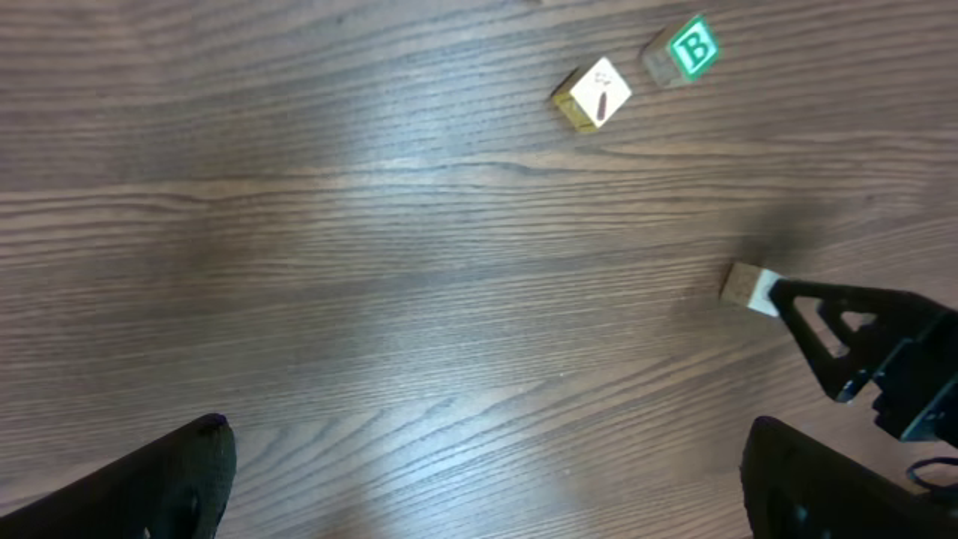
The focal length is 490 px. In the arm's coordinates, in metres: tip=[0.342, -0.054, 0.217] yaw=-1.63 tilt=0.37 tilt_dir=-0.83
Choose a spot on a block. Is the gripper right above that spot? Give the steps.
Block: at (593, 92)
Going straight down, the gripper lands at: (387, 256)
Error right in the image ≈ 0.121 m
Error up in the image ≈ 0.101 m
Image right, in the arm's axes = (cos(yaw), sin(yaw)) = (cos(-1.63), sin(-1.63)) = (-0.059, -0.998)
Image up, in the arm's axes = (-sin(yaw), cos(yaw)) = (0.998, -0.059)
Move = error right × image right + error up × image up = 0.121 × (-0.059, -0.998) + 0.101 × (0.998, -0.059) = (0.094, -0.127) m
Goal = tip + move = (0.342, -0.054) + (0.094, -0.127) = (0.436, -0.181) m
Length of the move = √(0.094² + (-0.127)²) = 0.158 m
Lined up (within 0.02 m)? 0.158 ≥ 0.02, so no
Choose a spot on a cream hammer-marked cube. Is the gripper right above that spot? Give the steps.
Cream hammer-marked cube: at (750, 282)
Going straight down, the gripper lands at: (387, 256)
Error right in the image ≈ 0.261 m
Error up in the image ≈ -0.024 m
Image right, in the arm's axes = (cos(yaw), sin(yaw)) = (cos(-1.63), sin(-1.63)) = (-0.059, -0.998)
Image up, in the arm's axes = (-sin(yaw), cos(yaw)) = (0.998, -0.059)
Move = error right × image right + error up × image up = 0.261 × (-0.059, -0.998) + (-0.024) × (0.998, -0.059) = (-0.039, -0.259) m
Goal = tip + move = (0.342, -0.054) + (-0.039, -0.259) = (0.303, -0.313) m
Length of the move = √((-0.039)² + (-0.259)²) = 0.262 m
Lined up (within 0.02 m)? 0.262 ≥ 0.02, so no
